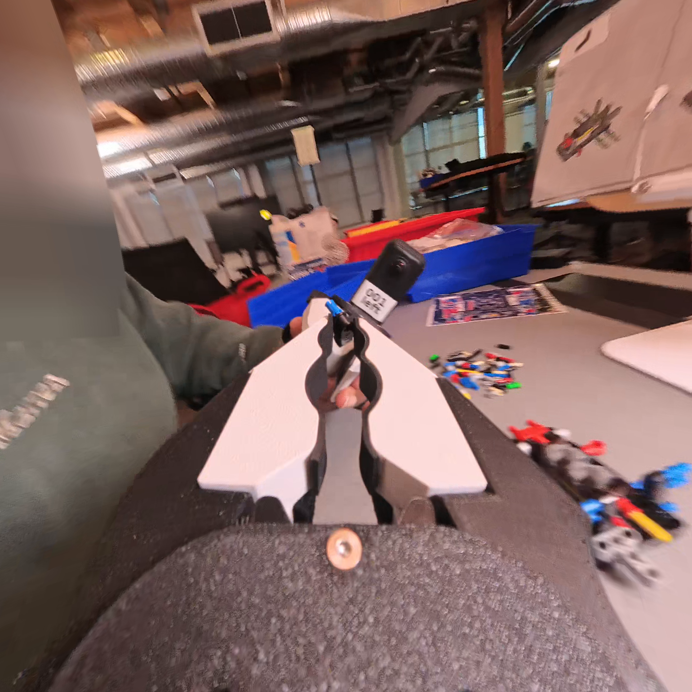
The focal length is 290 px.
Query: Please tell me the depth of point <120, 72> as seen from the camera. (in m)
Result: 2.690
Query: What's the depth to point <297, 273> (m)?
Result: 1.130
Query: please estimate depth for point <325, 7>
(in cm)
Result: 273.0
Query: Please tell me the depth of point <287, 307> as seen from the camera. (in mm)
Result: 671
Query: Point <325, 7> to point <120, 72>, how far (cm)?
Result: 201.2
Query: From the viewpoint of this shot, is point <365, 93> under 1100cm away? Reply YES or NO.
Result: YES
